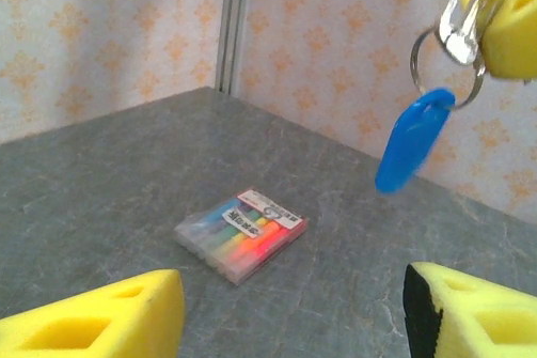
Q: remaining gripper advance to the silver key at pixel (467, 12) in millimeters?
A: ~41mm
Q: Before grasping the silver key at pixel (467, 12), what lateral and vertical alignment move is needed in millimeters?
A: right 43mm; up 53mm
